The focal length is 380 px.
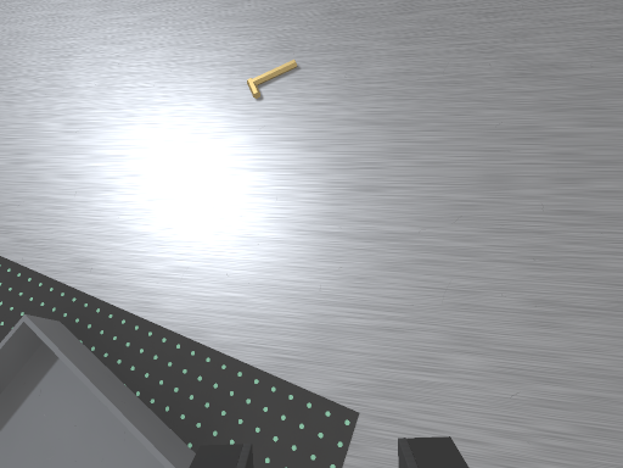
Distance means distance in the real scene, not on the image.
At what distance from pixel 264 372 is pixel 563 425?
15.2 centimetres

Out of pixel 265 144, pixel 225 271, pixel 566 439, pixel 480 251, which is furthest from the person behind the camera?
pixel 265 144

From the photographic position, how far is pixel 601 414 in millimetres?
181

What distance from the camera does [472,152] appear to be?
24.4cm

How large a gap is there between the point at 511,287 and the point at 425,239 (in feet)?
0.173

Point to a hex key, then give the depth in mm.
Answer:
(268, 77), 297 mm

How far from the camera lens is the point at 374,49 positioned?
29.2cm

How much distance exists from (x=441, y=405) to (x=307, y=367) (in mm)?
73

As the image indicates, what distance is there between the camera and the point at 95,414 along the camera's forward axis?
0.224 m

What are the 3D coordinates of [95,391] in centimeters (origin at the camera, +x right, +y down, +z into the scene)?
(-11.6, 8.4, 20.4)

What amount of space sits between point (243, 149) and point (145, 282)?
115 mm

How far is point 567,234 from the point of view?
0.214 meters

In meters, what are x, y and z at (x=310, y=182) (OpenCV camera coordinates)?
(0.000, -0.035, 0.259)

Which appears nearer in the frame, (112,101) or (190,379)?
(190,379)

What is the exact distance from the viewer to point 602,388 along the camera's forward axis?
18.5cm

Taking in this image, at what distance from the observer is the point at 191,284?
24.7 centimetres

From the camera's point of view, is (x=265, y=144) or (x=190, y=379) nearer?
(x=190, y=379)

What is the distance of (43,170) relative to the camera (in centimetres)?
31.1
